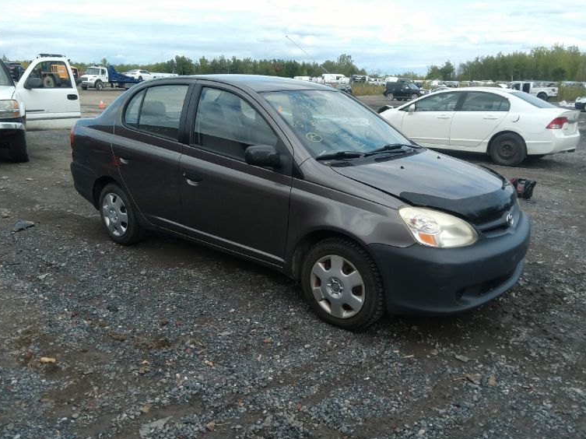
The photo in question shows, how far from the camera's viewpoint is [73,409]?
2984 mm

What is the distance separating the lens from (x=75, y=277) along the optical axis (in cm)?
477

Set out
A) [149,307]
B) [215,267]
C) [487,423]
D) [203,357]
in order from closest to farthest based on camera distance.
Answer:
[487,423]
[203,357]
[149,307]
[215,267]

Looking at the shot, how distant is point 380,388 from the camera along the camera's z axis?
3.19 metres

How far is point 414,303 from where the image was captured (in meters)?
3.51

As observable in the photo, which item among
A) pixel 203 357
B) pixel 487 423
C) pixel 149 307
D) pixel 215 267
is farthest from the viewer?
pixel 215 267

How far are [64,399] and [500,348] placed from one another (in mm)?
2775

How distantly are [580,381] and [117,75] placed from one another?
5171 centimetres

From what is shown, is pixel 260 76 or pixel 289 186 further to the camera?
pixel 260 76

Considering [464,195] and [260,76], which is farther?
[260,76]

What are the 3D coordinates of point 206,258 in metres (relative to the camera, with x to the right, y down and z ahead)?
(-0.84, 0.38, 5.27)

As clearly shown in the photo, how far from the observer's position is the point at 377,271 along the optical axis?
3586 millimetres

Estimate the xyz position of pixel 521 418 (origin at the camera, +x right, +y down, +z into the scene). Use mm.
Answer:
(1250, 1090, 2915)

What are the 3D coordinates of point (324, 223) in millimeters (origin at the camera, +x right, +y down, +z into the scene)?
(218, 30, 3748)

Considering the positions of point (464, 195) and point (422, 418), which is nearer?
point (422, 418)

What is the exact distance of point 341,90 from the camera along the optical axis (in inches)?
212

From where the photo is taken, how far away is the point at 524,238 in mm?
3974

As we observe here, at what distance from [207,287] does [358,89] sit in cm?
5327

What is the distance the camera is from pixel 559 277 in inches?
192

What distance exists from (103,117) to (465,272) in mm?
3982

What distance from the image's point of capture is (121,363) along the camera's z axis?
11.3 feet

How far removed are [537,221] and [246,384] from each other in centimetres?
502

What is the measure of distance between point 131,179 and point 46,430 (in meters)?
2.79
